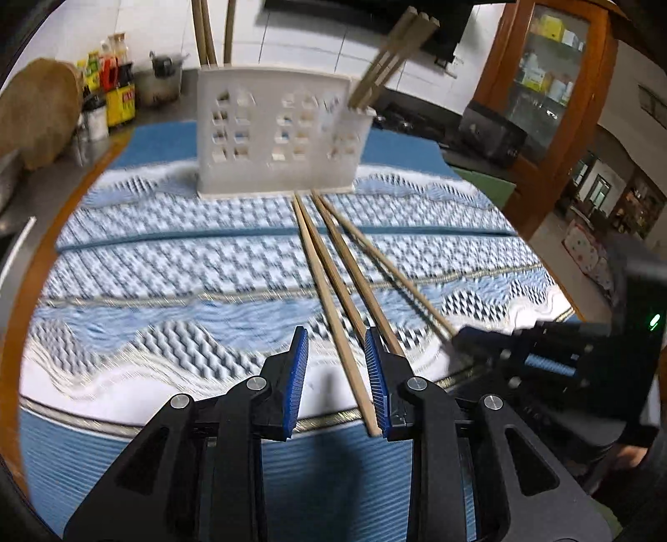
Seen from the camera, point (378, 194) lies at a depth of 0.33 metres.
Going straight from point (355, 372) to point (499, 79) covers 1.64 metres.
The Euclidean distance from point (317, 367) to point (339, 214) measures 0.17 metres.
